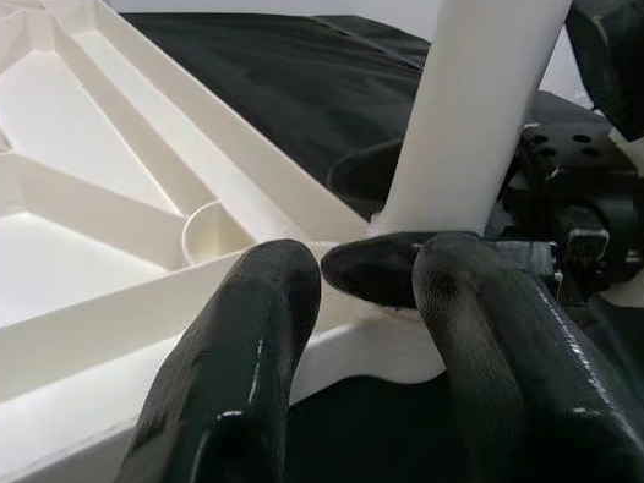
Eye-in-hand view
Operator: How far off is the point at column 345, row 308 from whoever took this picture?
Robot: 6.8 in
Operator: How far off is the point at column 230, row 276 from whoever took this picture?
Robot: 3.2 in
Operator: How far off is the point at column 192, row 92 from whoever took this picture?
Robot: 11.5 in
Operator: How far off is the point at column 49, row 237 from whoever took this picture?
Robot: 8.0 in
